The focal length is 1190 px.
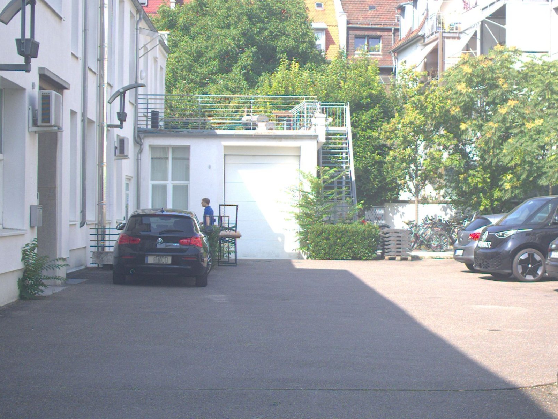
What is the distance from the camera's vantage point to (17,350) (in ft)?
38.0

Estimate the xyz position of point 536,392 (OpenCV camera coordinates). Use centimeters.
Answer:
(200, 141, 930)

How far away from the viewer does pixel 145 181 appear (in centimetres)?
3782

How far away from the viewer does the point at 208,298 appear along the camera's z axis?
20.2 m

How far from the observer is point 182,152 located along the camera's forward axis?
3832 cm

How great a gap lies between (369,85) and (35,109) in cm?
3285

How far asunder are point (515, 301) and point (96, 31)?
11672 millimetres

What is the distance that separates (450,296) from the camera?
21.6 metres

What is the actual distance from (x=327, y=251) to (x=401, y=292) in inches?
521

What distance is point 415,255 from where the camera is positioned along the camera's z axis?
119 ft

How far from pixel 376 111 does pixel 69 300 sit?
3280cm

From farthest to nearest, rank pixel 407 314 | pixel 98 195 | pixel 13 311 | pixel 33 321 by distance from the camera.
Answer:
pixel 98 195, pixel 407 314, pixel 13 311, pixel 33 321

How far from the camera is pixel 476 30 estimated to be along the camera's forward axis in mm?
61981

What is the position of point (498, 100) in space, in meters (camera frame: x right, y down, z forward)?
(8.08, -3.99, 43.98)

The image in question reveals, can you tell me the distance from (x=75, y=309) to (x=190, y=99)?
42.0 meters

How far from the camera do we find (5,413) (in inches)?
328

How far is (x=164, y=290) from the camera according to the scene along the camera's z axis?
69.7 feet

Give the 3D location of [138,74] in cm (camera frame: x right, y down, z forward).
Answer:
(-418, -399, 3551)

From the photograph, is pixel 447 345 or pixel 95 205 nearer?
pixel 447 345

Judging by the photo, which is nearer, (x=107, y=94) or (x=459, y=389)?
(x=459, y=389)

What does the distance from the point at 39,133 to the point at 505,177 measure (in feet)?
98.4

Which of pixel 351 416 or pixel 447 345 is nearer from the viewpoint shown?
pixel 351 416

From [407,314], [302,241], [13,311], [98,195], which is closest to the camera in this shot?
[13,311]
